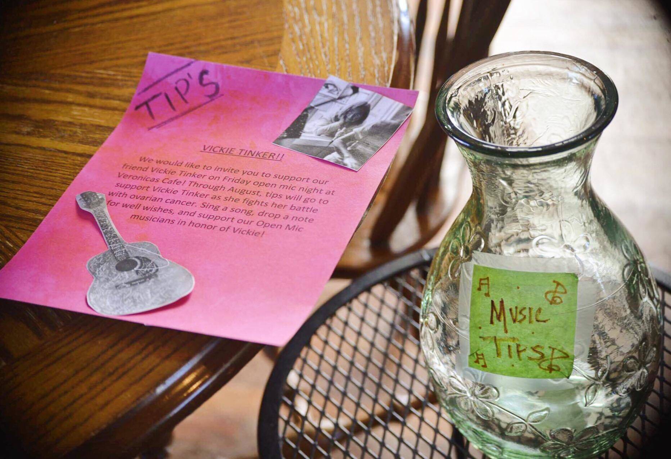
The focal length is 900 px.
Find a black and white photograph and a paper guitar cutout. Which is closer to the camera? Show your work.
Black and white photograph: at (343, 124), depth ≈ 73.8 cm
Paper guitar cutout: at (130, 270), depth ≈ 63.7 cm
Compare the depths: 63.7 < 73.8
Answer: paper guitar cutout
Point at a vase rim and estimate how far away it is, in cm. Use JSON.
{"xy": [525, 150], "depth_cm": 54.9}
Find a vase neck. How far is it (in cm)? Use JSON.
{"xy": [531, 177], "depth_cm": 58.1}
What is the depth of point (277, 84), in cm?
78.4
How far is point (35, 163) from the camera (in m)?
0.75
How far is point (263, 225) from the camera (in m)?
0.65
